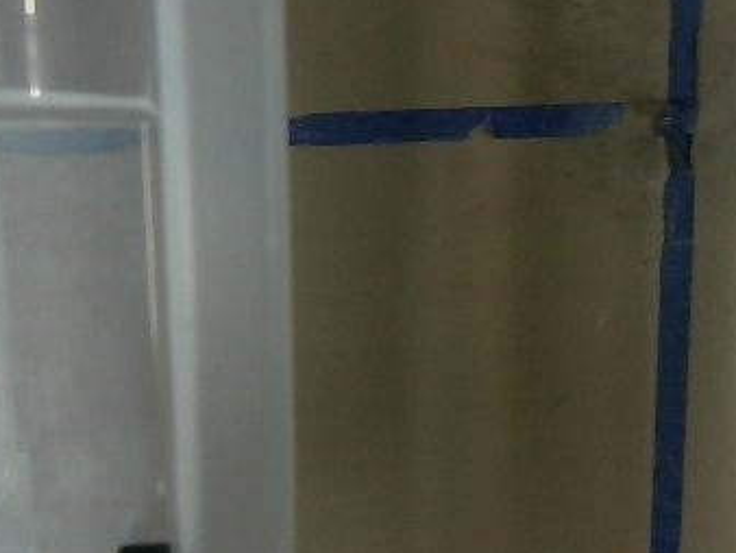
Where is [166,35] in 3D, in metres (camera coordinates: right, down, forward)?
(-0.059, -0.070, 0.293)

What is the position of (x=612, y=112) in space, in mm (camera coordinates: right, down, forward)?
(74, -49, 297)

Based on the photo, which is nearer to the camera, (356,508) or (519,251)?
(519,251)

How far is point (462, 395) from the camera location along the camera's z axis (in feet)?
1.07

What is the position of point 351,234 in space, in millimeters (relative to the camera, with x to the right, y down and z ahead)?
(-5, -13, 310)

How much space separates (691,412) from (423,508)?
0.09 m

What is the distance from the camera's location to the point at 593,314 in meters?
0.32

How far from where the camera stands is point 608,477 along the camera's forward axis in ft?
1.09

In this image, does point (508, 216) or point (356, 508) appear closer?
point (508, 216)

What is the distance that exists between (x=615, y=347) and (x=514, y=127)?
0.08 metres

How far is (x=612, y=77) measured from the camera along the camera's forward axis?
0.966 ft

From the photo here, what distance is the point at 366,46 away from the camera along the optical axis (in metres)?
0.29

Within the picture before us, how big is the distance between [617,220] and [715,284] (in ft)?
0.12

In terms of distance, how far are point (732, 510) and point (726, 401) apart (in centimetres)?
3.9

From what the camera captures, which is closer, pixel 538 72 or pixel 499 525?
pixel 538 72

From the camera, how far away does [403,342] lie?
32.0cm

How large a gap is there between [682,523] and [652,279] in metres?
0.09

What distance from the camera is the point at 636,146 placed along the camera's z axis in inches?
11.83

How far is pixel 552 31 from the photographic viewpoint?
291 millimetres

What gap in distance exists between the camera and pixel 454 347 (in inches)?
12.62

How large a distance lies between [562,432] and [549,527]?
3.4cm
